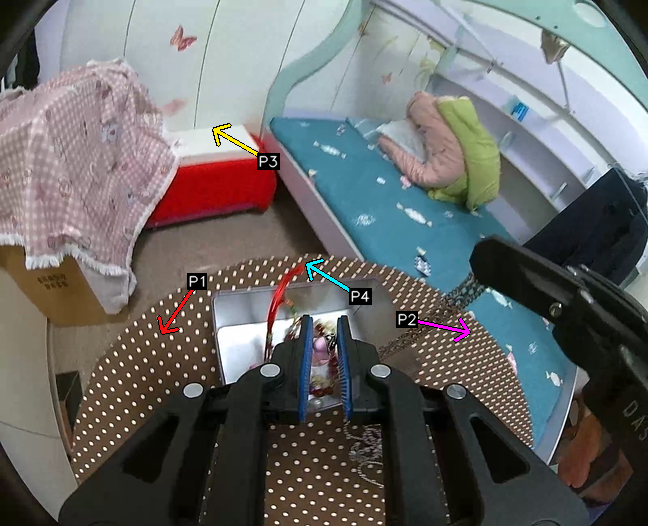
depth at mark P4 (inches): 11.4
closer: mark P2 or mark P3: mark P2
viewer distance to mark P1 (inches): 7.3
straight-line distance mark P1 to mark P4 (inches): 6.9
